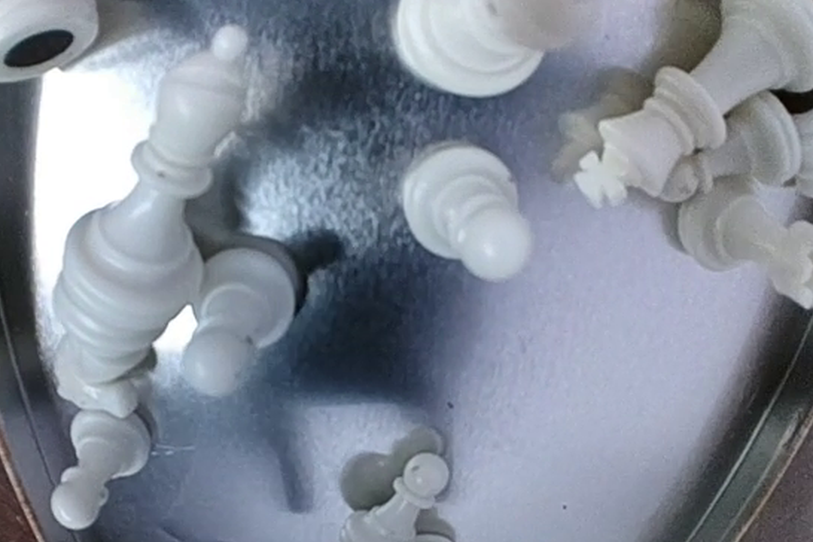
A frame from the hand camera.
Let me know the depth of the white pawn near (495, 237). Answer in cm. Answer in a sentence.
From the viewpoint of this photo, the white pawn near (495, 237) is 5.0 cm away.
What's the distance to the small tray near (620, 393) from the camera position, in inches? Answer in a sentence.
From the lens, the small tray near (620, 393) is about 3.5 in away.
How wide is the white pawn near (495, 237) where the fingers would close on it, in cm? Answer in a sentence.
The white pawn near (495, 237) measures 1.5 cm across.
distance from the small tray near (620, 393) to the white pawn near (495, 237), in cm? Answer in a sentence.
The small tray near (620, 393) and the white pawn near (495, 237) are 5.8 cm apart.
